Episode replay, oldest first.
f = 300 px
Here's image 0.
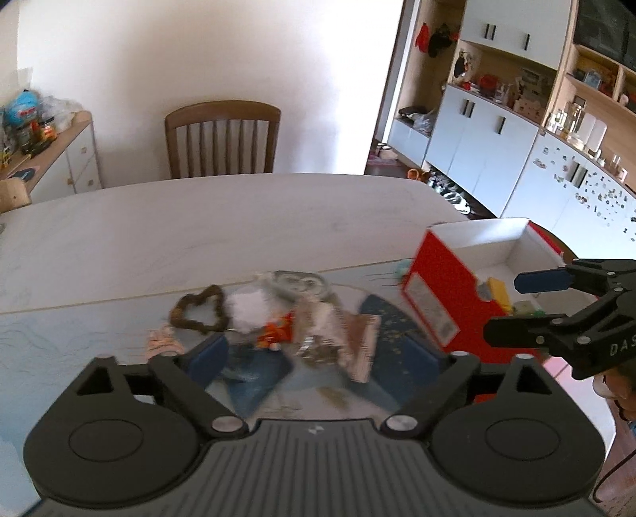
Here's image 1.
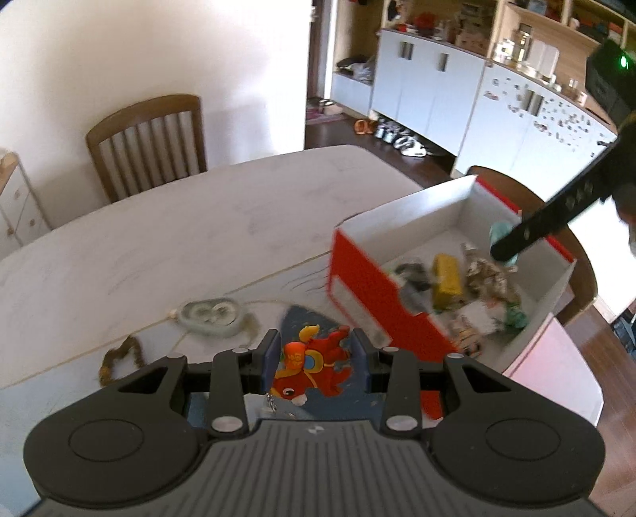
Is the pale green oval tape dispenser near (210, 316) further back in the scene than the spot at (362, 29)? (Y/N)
N
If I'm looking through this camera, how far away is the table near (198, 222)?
18.0 inches
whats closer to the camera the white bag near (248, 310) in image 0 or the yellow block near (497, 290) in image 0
the white bag
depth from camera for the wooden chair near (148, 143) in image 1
37.5 inches
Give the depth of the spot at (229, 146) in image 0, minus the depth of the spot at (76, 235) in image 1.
27.7 inches
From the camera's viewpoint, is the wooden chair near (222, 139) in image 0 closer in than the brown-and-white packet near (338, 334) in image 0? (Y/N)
N
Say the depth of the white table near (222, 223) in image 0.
18.3 inches
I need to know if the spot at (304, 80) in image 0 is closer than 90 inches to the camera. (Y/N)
Y
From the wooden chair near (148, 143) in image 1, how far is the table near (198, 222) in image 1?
30.7 inches
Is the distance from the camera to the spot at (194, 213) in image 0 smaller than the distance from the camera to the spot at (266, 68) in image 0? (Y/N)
Y
